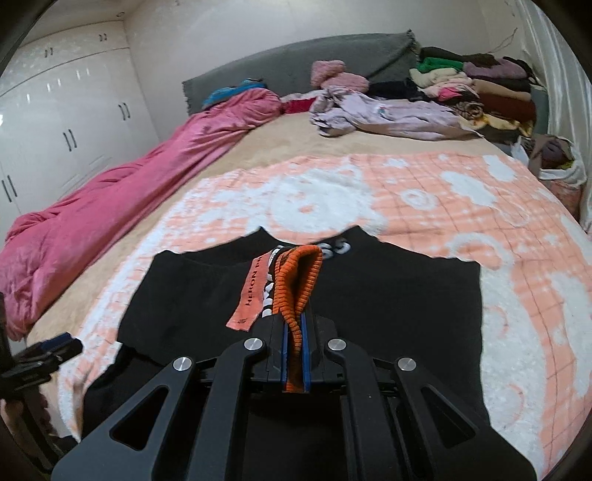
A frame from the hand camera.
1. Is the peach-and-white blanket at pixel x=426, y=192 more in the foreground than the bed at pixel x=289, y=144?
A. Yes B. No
A. Yes
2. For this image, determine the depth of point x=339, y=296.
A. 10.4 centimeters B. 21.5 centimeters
B. 21.5 centimeters
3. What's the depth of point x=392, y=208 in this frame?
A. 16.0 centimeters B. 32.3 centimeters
B. 32.3 centimeters
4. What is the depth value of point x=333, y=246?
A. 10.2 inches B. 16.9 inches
A. 10.2 inches
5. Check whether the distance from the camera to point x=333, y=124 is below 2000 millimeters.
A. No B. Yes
B. Yes
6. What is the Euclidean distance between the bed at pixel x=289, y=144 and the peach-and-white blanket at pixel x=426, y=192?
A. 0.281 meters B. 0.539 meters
B. 0.539 meters
